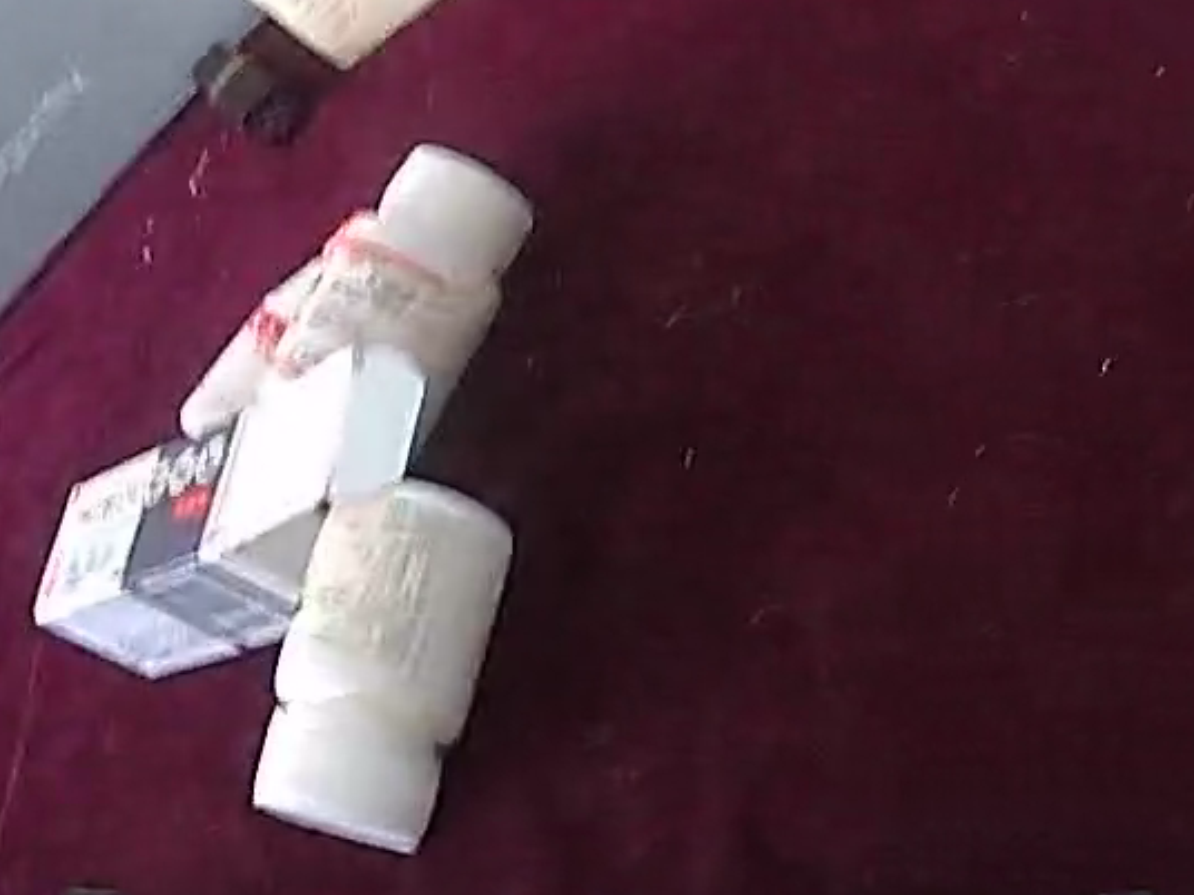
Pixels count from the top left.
> If this photo were mirrored left to right, would the white bottle at 377,666 end up on the right half?
Yes.
> Suppose the robot wants the white bottle at 377,666 to leave its view as fast as possible. Should it rotate the camera left or right?
Right.
> Suppose the right side of the image were blacked out. Would the part of the blue-and-white printed box at 161,544 be hidden?
No.
